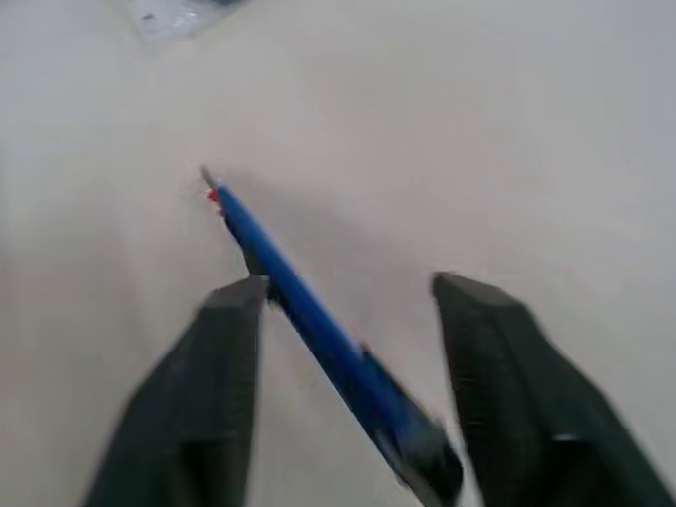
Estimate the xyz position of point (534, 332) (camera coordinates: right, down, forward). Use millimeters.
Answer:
(30, 12, 73)

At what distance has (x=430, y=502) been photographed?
0.084 m

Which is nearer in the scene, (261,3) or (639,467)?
(639,467)

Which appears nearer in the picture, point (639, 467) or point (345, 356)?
point (639, 467)

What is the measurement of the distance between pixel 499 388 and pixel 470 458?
0.055ft

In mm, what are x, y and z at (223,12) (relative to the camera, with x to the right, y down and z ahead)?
(-66, -138, 269)

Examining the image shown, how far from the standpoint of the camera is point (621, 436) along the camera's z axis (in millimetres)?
61

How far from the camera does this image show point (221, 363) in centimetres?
6.8

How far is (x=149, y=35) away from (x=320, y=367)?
0.878 feet

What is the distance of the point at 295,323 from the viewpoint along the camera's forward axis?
0.103m

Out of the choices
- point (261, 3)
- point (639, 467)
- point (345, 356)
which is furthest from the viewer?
point (261, 3)

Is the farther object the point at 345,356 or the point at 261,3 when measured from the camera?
the point at 261,3

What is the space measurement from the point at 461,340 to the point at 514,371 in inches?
0.63

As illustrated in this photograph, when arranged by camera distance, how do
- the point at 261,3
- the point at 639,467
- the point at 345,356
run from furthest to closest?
the point at 261,3
the point at 345,356
the point at 639,467

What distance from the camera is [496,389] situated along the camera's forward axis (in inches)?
2.69

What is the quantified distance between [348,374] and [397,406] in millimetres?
12

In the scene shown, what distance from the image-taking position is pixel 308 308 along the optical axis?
0.105 meters

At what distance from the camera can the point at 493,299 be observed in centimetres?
8.1

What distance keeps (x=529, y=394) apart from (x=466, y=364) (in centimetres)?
1.7

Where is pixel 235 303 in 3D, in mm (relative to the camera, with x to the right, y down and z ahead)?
(-18, 9, 80)

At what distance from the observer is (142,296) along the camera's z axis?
167 mm

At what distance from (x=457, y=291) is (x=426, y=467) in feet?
0.103

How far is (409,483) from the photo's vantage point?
0.280ft
